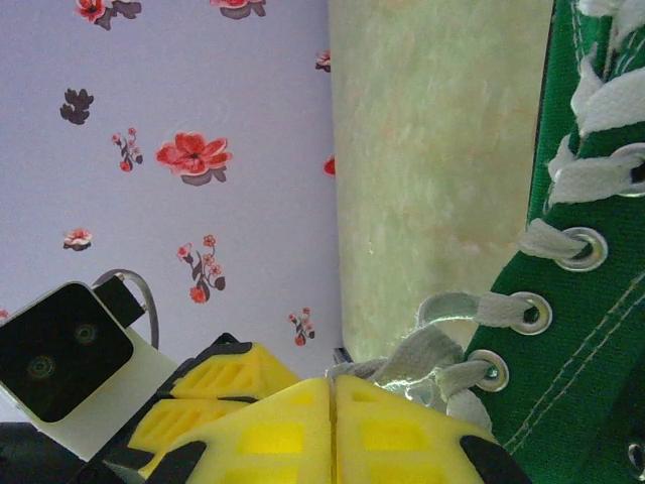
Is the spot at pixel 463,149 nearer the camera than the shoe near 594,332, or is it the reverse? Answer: shoe near 594,332
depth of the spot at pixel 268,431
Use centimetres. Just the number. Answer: 7.1
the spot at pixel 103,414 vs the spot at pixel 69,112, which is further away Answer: spot at pixel 69,112
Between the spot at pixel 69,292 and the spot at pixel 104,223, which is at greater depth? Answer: spot at pixel 104,223
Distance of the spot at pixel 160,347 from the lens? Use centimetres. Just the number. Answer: 66.0
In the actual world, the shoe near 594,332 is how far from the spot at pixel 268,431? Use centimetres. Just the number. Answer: 6.8
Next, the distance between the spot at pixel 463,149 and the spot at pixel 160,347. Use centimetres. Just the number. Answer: 61.2
